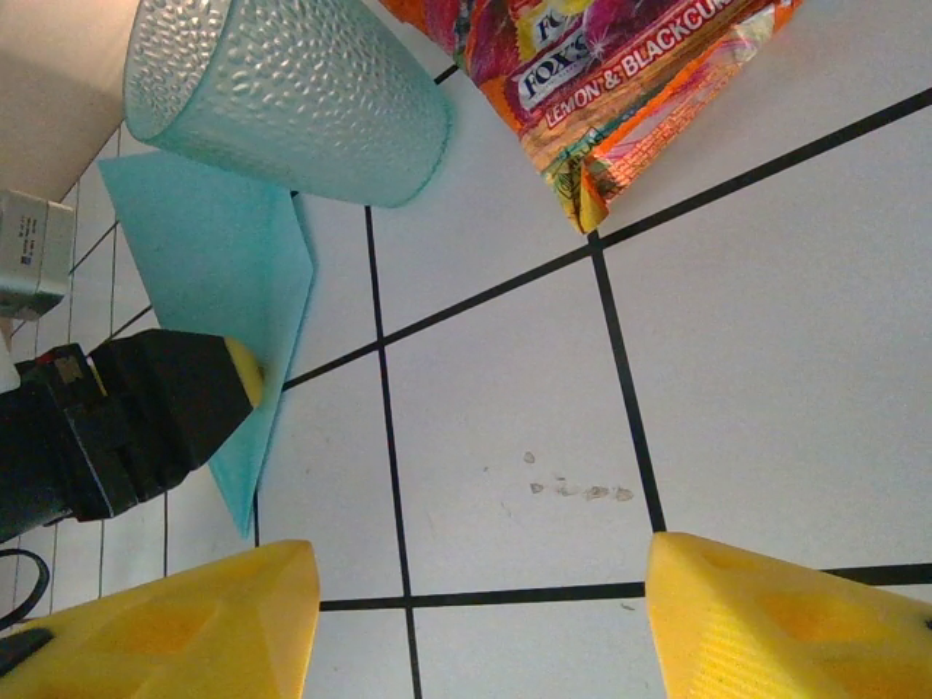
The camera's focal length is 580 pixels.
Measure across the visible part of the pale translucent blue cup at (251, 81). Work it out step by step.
Physical span ≈ 11.1 cm
Edges: (126, 58), (448, 118)
Apparent span = √((448 − 126)² + (118 − 58)²) = 328 px
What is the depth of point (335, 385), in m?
0.254
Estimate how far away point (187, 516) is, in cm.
32.4
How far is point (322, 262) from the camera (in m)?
0.273
